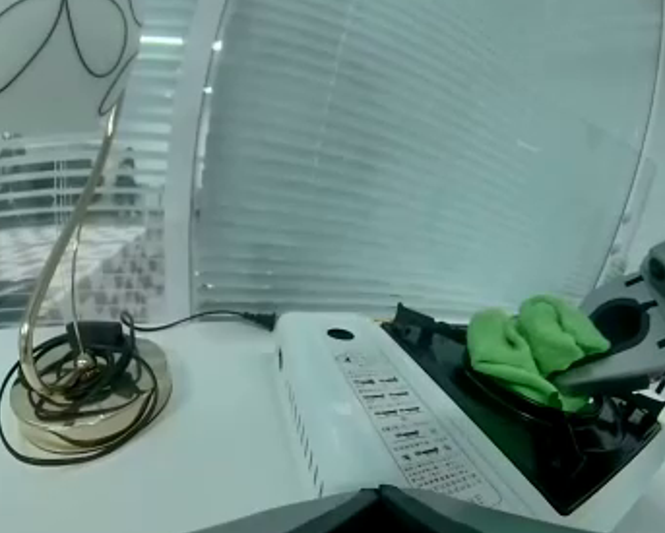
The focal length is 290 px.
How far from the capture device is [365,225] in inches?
18.72

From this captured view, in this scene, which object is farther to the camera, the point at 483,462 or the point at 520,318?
the point at 520,318

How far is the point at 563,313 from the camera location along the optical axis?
0.595 ft

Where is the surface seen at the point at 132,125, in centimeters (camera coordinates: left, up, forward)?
(24.1, 18.2, 32.8)

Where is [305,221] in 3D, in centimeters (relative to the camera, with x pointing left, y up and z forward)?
(4.0, 6.7, 44.7)

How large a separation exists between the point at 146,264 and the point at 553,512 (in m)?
0.468

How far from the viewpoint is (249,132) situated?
1.288 feet

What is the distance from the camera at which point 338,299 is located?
1.621 ft

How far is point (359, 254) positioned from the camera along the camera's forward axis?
486 millimetres

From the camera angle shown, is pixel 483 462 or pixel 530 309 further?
pixel 530 309

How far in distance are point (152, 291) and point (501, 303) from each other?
2.248 feet

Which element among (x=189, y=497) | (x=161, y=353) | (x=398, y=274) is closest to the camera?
(x=189, y=497)

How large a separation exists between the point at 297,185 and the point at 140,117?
220 mm

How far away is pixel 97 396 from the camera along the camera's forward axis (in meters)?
0.197

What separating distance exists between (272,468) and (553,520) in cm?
18.8

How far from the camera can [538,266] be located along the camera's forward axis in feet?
2.026

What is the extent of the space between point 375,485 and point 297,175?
1.308 feet

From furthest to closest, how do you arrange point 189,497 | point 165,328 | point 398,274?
1. point 398,274
2. point 165,328
3. point 189,497

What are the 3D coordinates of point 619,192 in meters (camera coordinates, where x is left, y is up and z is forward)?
(-0.799, 0.269, 0.633)

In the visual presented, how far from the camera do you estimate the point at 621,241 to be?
685 mm

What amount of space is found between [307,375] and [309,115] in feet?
1.187

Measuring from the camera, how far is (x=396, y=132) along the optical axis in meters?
0.445

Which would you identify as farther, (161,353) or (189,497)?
(161,353)
